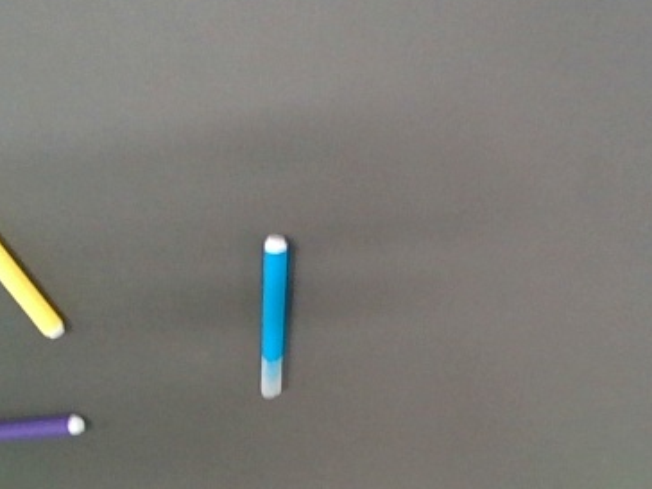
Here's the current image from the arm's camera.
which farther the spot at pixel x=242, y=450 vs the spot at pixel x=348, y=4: spot at pixel x=242, y=450
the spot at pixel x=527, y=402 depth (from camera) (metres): 0.499
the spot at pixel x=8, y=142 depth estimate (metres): 0.488
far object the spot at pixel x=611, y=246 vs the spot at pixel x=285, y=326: spot at pixel x=285, y=326
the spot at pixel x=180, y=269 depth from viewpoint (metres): 0.507
